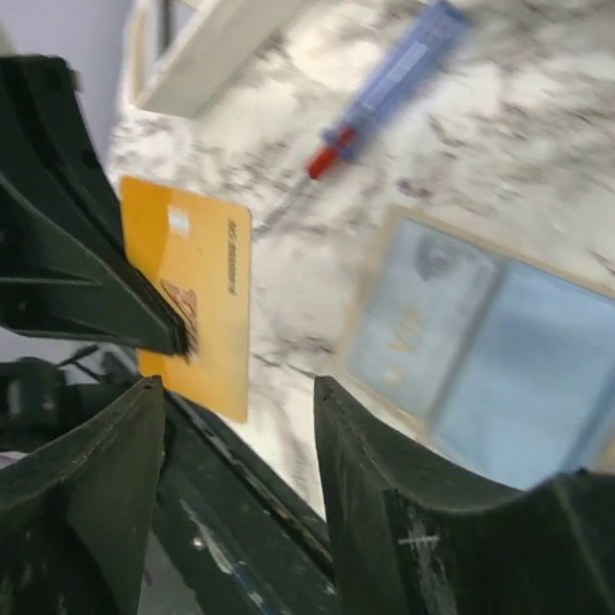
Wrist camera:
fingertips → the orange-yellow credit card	5.4 centimeters
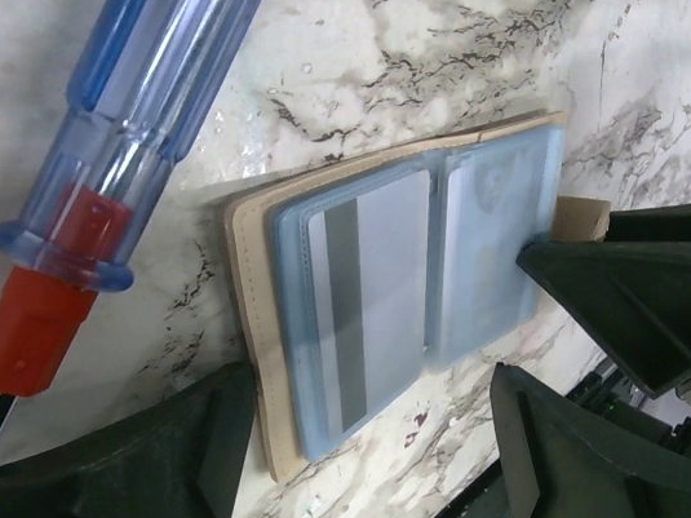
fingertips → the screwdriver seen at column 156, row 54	9.5 centimeters
